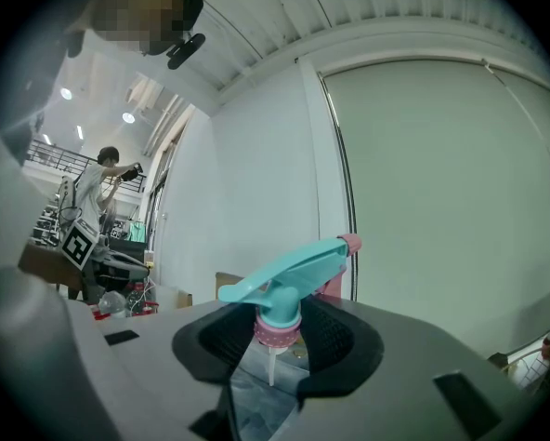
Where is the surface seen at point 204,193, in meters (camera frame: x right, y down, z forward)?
(-0.571, -0.216, 1.070)

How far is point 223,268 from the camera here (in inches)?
30.77

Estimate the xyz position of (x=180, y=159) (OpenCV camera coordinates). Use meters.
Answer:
(-1.384, -0.895, 1.758)

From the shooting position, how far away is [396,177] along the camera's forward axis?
51.7 cm

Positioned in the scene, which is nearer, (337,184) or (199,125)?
(337,184)

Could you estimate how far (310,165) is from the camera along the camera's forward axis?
1.987 ft

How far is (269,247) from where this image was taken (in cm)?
63.5

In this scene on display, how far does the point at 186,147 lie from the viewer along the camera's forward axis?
1735mm

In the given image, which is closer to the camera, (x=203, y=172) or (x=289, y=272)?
(x=289, y=272)

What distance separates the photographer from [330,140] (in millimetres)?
541

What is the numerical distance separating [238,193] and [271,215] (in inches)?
11.73

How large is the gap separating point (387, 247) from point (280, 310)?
63.2 cm

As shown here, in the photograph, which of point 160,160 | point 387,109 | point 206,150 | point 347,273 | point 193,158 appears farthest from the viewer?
point 160,160

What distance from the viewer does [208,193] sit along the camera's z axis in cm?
104.1

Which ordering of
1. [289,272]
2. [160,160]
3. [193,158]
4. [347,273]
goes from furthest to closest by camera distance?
[160,160], [193,158], [347,273], [289,272]

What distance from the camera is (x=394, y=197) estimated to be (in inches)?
20.14

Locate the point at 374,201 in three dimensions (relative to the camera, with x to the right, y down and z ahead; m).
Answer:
(0.457, -0.089, 0.558)

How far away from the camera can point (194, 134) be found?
65.54 inches

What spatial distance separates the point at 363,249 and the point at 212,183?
109.1cm

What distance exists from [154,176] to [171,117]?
7.158 feet

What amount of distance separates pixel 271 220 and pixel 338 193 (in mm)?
321

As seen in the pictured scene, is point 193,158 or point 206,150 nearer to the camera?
point 206,150

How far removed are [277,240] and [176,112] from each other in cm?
509.2
